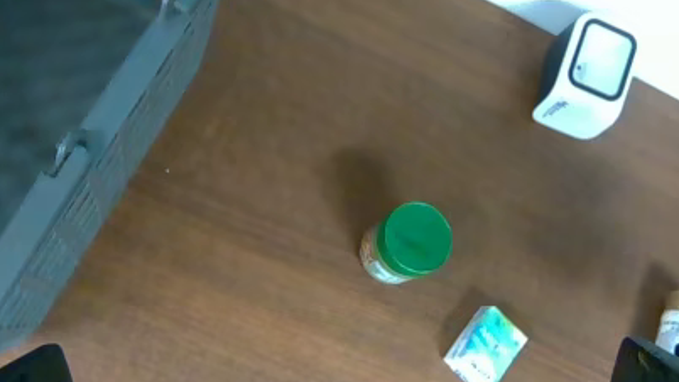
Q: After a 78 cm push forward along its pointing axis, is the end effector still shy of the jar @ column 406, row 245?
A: no
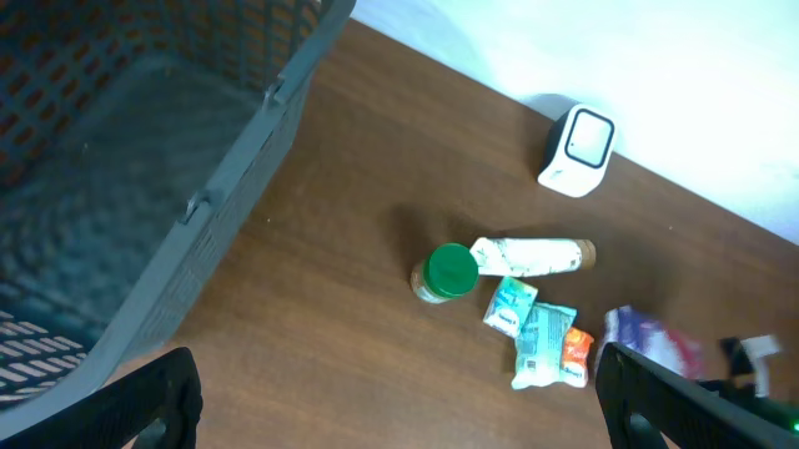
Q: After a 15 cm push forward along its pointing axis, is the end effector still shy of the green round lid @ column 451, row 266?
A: yes
